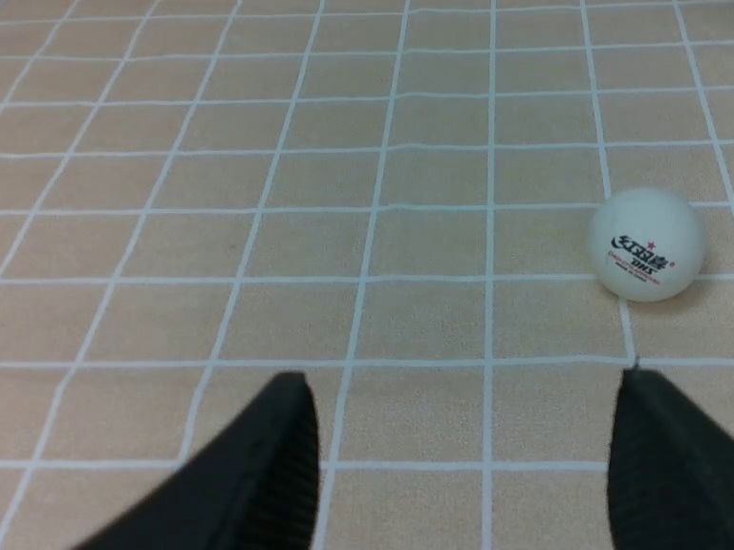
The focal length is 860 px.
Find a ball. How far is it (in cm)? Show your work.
Pixel: (644, 231)
Endpoints: (588, 244), (705, 244)
Size in pixels = 705 - 588 = 117 px
Actual size ≈ 3.9 cm
Distance from the camera = focal length × actual size / size in pixels = 860 × 3.9 / 117 = 28.7 cm
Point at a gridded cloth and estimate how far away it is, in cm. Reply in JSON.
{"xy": [236, 152], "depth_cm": 37.6}
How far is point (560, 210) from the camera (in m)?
0.330
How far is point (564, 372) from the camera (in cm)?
27.6
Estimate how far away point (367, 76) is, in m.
0.412
